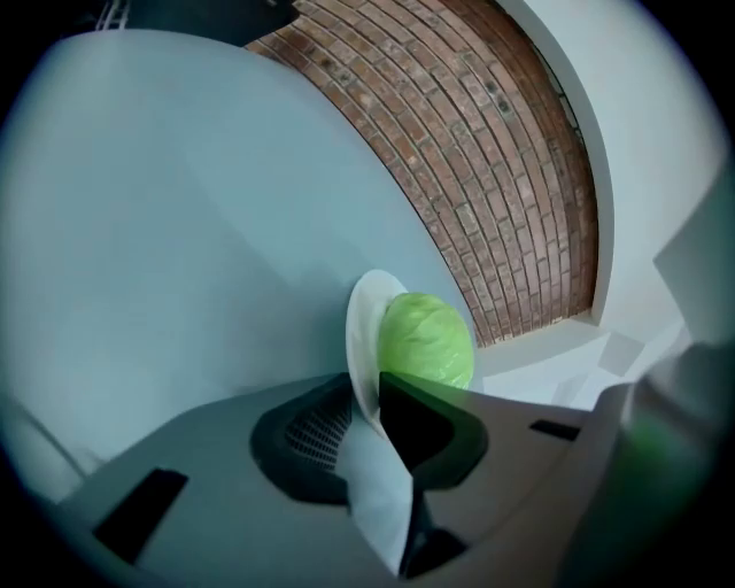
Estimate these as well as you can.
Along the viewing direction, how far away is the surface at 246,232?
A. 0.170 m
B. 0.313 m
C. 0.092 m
C
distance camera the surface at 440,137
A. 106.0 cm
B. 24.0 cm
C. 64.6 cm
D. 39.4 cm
D
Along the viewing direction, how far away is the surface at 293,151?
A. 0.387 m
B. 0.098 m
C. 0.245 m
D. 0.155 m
D
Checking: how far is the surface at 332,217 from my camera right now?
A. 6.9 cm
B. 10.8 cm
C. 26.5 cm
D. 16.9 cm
D
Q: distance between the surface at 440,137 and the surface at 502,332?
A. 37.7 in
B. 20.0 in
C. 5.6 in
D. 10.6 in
A
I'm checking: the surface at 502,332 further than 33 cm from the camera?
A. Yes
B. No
A
